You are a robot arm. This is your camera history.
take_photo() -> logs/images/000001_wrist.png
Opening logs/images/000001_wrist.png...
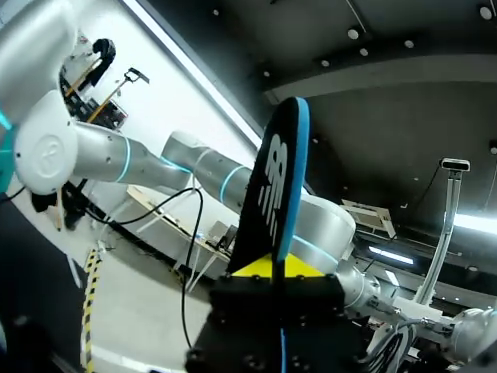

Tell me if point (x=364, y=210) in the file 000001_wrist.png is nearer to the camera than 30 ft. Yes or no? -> yes
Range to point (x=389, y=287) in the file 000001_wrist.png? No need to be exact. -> 14 ft
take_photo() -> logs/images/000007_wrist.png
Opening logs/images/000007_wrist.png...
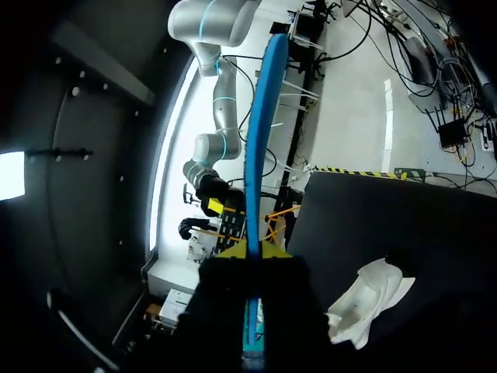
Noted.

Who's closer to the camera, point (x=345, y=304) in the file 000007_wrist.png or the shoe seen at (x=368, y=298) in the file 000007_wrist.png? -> the shoe seen at (x=368, y=298) in the file 000007_wrist.png
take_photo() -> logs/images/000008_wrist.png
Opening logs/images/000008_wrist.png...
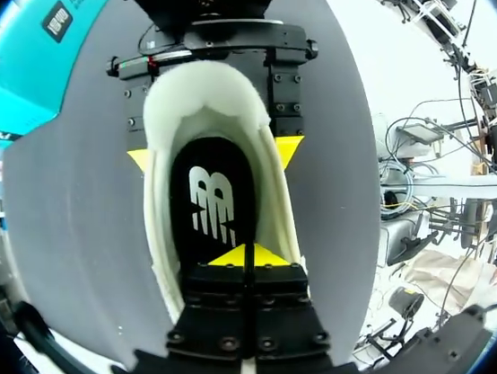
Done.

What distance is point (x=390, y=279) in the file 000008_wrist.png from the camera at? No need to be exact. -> 4 ft
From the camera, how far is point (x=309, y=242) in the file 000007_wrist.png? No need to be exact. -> 2 ft
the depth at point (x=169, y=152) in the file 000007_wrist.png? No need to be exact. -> 10 ft
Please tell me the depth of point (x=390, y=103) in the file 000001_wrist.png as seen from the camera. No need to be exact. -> 6 ft
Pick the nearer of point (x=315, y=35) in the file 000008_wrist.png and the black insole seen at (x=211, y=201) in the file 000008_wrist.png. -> the black insole seen at (x=211, y=201) in the file 000008_wrist.png
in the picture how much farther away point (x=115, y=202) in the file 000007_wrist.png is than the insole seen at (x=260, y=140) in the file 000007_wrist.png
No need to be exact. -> 7 ft
